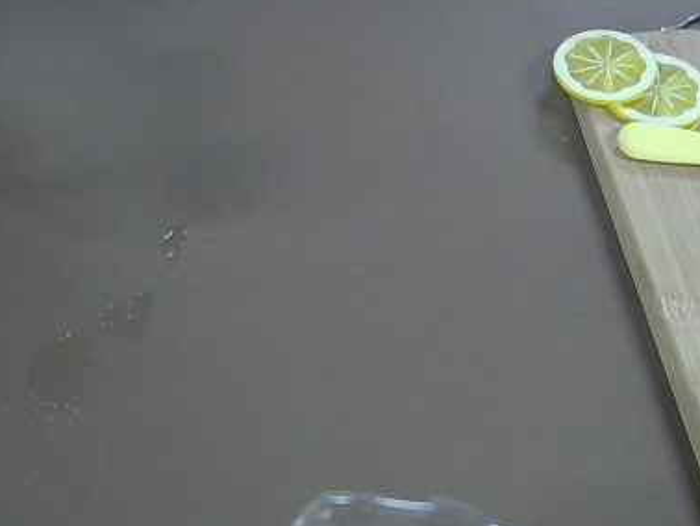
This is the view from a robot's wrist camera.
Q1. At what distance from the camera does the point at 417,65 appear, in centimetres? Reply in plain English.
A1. From the lens, the point at 417,65 is about 52.6cm away.

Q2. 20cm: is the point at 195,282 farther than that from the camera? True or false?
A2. True.

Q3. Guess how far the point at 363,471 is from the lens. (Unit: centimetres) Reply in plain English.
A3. The z-distance from the camera to the point at 363,471 is 39.7cm.

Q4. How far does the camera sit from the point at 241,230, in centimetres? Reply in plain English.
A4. The range from the camera to the point at 241,230 is 46.2cm.

